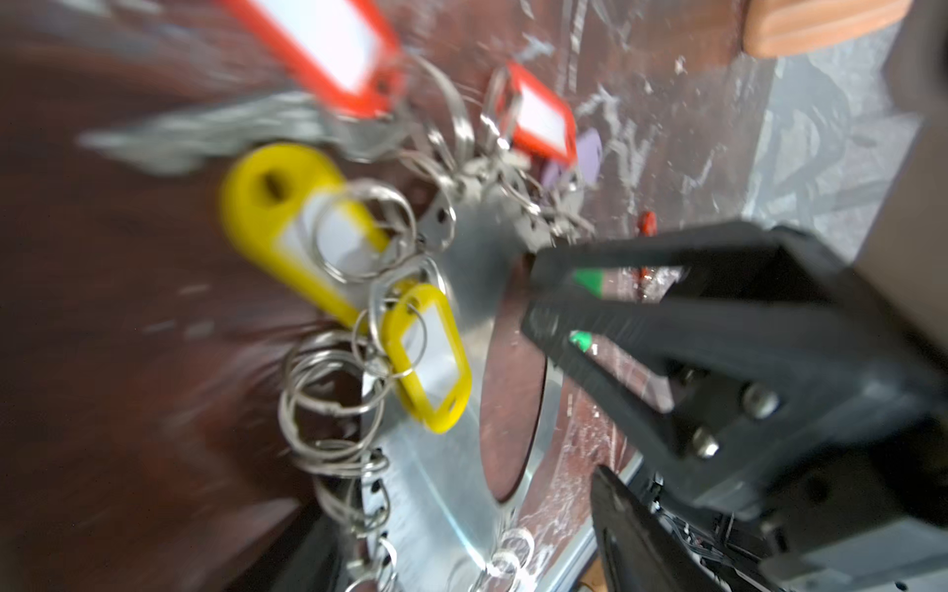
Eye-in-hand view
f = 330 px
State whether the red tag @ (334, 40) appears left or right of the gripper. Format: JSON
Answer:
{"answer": "left"}
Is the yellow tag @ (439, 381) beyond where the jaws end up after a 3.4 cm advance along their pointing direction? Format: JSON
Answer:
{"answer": false}
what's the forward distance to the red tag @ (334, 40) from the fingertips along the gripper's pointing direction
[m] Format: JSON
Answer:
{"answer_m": 0.021}
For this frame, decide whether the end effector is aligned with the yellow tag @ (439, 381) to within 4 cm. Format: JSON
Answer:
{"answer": true}
